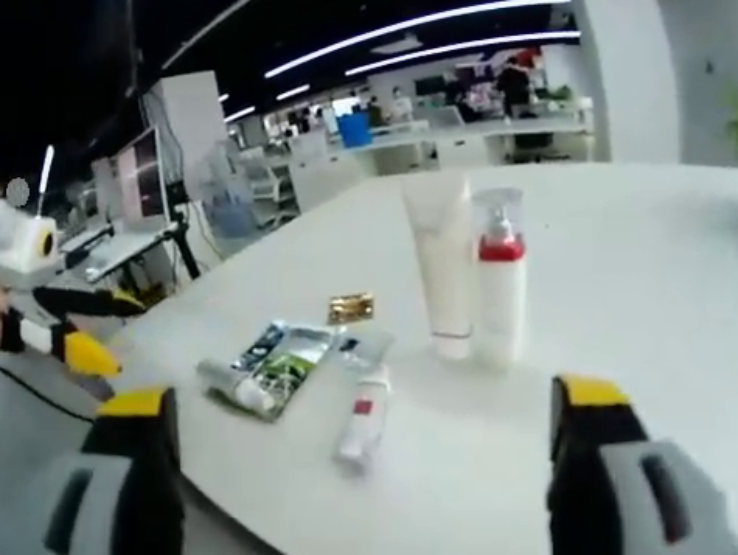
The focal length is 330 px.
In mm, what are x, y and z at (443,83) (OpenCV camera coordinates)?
(1232, -3102, 4468)

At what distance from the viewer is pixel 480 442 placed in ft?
0.747

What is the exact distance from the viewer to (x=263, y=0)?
2.588m

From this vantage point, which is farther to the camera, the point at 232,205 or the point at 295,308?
the point at 232,205

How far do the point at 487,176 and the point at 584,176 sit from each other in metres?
0.322

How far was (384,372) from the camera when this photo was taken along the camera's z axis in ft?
1.000

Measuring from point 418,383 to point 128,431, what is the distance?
0.271 metres

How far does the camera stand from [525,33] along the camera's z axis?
385.1 centimetres

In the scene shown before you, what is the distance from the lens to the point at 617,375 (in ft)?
0.750

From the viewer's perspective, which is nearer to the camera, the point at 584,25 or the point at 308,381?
the point at 308,381

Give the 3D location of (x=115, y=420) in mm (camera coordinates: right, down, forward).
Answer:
(-76, 47, 70)

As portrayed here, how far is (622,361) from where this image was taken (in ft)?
0.784

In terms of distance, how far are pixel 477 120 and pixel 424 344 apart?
395.6 centimetres

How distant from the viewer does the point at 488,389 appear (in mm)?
275

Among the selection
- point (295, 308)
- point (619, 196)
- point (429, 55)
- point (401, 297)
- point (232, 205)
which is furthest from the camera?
point (429, 55)

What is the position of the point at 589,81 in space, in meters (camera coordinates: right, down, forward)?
(1.974, -1.647, 1.971)

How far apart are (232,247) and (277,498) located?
138.84 inches

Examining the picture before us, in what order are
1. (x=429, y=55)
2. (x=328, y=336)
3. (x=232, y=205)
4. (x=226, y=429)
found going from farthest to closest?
(x=429, y=55), (x=232, y=205), (x=328, y=336), (x=226, y=429)

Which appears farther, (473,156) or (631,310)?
(473,156)

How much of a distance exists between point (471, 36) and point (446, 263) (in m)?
5.889

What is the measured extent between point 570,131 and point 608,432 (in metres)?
2.689

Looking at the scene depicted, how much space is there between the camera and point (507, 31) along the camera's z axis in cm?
395.0

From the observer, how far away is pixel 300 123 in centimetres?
490.5
